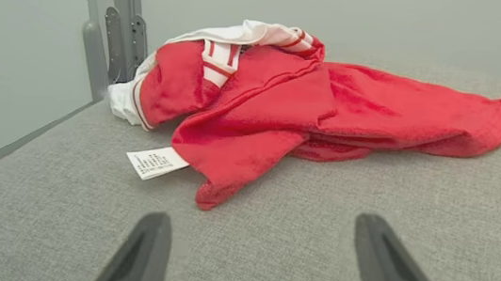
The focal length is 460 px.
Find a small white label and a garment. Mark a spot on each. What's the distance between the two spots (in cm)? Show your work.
Small white label: pixel (154, 163), depth ≈ 27.1 cm
Garment: pixel (271, 103), depth ≈ 30.5 cm
Offset in the image plane ≈ 8.2 cm
Depth offset = 30.5 − 27.1 = 3.4 cm
Straight-line distance = √(offset in the image plane² + depth offset²) = √(8.2² + 3.4²) = 8.9 cm
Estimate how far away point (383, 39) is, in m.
0.782
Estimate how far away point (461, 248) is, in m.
0.247
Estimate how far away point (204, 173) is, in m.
0.259
